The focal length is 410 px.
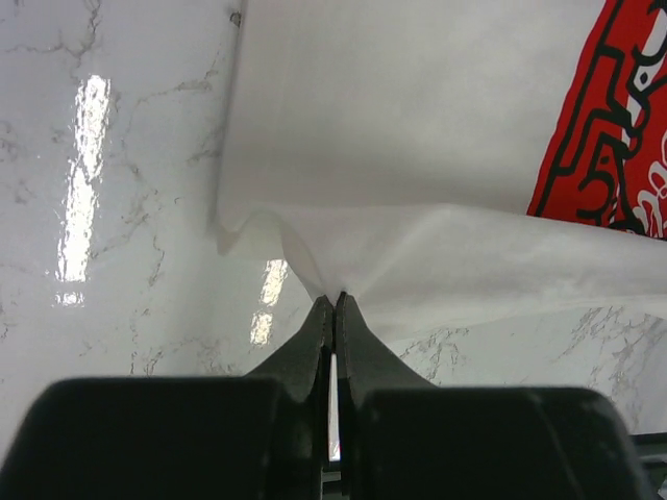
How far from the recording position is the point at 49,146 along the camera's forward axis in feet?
0.605

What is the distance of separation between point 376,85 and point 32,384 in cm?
25.1

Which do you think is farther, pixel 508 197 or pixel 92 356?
pixel 508 197

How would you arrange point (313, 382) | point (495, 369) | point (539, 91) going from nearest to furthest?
point (313, 382)
point (539, 91)
point (495, 369)

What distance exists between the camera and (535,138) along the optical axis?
11.10 inches

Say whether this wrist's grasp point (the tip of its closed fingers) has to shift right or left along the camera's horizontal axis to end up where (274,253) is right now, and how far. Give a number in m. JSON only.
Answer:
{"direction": "left", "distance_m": 0.037}

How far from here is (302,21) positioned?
0.204 m

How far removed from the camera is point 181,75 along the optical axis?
0.635 ft

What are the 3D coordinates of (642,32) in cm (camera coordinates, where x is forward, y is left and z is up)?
(28.4, -21.3, 15.4)

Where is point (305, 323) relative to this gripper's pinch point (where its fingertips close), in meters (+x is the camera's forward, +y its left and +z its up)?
(-0.039, 0.007, -0.001)

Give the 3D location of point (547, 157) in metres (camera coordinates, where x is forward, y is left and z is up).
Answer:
(0.292, -0.150, 0.068)

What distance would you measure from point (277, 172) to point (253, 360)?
12.3cm

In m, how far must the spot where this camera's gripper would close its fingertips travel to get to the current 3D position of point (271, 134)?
0.111

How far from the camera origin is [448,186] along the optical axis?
0.270m

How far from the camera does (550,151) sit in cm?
29.1

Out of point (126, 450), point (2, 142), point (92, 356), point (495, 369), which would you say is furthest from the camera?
point (495, 369)

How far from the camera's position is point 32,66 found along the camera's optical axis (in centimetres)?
17.2

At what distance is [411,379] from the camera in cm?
7.8

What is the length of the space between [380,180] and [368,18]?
3.48 inches

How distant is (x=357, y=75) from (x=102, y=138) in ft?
0.437

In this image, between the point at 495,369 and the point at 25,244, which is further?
the point at 495,369

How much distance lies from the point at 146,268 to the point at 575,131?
30.1cm

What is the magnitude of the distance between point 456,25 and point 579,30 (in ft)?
0.316

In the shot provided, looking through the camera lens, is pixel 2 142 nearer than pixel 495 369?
Yes

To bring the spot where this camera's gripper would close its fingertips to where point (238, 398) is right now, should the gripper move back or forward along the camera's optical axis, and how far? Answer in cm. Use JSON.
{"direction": "back", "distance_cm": 11.6}

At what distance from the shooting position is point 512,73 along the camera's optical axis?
257 mm

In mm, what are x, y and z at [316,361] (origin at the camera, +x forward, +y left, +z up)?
(84, 5, -23)
